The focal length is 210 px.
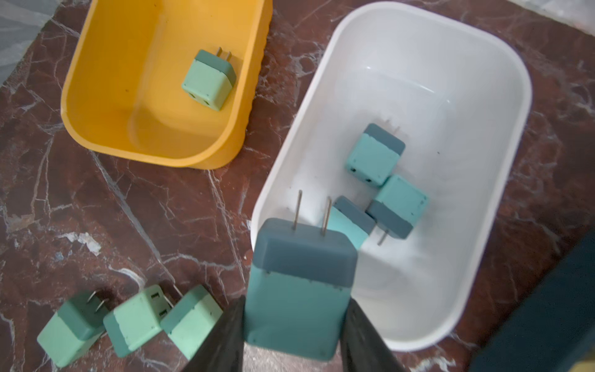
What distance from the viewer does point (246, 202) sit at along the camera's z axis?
0.758 feet

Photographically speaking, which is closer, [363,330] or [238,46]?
[363,330]

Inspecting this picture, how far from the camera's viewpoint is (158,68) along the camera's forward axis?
255 millimetres

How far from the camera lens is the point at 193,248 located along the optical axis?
0.746 ft

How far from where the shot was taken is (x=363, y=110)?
0.767 feet

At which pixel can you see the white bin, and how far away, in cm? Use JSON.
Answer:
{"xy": [419, 58], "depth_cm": 21.0}

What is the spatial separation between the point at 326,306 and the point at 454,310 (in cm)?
12.5

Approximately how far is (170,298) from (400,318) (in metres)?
0.221

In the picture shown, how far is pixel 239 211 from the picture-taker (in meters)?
0.230

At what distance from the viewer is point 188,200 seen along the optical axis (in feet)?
0.771

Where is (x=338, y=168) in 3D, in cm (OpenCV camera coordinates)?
(5.2, -1.9, 22.7)

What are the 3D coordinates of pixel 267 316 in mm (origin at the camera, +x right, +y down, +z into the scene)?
(-9, 47, 82)

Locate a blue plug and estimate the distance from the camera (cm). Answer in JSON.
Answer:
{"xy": [300, 283], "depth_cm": 8.0}

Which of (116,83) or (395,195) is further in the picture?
(116,83)

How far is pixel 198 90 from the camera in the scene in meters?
0.220

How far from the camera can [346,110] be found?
235 millimetres

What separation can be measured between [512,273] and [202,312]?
0.302 m

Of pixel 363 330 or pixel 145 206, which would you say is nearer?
pixel 363 330

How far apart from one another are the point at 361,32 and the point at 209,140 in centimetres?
18.6
